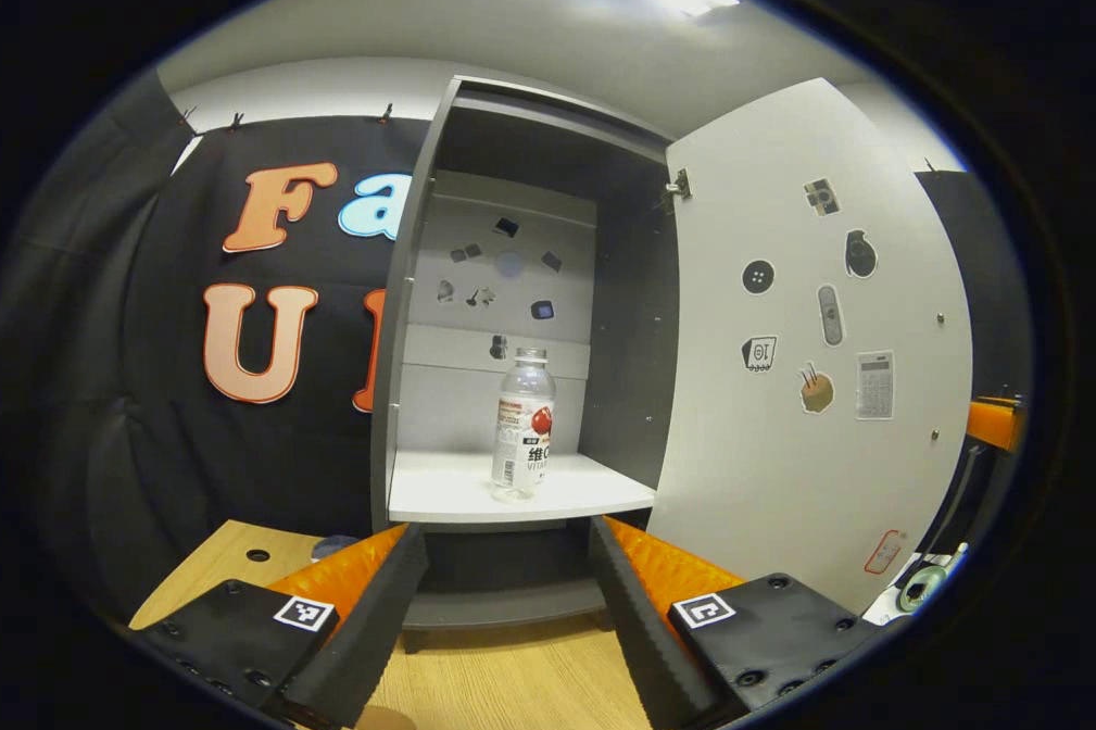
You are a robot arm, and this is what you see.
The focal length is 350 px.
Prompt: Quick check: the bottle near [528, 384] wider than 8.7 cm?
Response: No.

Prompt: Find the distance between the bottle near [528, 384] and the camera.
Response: About 394 mm.

